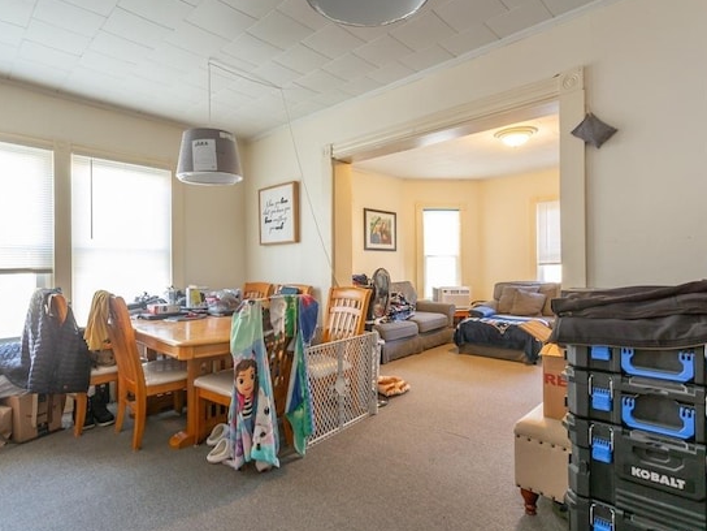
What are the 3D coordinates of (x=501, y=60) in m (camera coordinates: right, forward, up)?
(0.96, 2.56, 1.33)

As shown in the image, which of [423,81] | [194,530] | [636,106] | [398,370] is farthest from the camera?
[398,370]

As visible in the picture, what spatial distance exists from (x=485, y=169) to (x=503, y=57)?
3.71 m

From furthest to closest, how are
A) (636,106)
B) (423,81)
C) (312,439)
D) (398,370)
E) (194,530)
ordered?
(398,370) → (423,81) → (312,439) → (636,106) → (194,530)

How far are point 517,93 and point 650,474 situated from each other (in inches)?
83.9

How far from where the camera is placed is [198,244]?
4174 millimetres

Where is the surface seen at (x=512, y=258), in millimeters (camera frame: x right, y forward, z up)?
(2655, 6589, 120)

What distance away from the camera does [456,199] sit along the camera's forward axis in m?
6.84

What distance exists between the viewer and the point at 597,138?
85.4 inches

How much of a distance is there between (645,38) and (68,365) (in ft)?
12.8

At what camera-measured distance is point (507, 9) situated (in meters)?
2.22

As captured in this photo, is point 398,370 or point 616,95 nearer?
point 616,95

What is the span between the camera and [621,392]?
1.25 meters

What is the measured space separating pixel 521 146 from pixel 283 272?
3308 millimetres

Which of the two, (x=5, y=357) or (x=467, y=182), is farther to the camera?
(x=467, y=182)

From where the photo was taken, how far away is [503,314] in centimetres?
572

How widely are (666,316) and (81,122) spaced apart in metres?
4.19

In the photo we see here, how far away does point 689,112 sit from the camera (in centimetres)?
194

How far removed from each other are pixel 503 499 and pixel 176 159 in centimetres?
398

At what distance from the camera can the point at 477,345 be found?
4.89m

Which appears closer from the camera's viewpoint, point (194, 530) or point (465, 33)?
point (194, 530)

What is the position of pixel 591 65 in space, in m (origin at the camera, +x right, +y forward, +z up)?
(1.33, 2.21, 1.12)

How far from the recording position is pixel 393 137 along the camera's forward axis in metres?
3.17
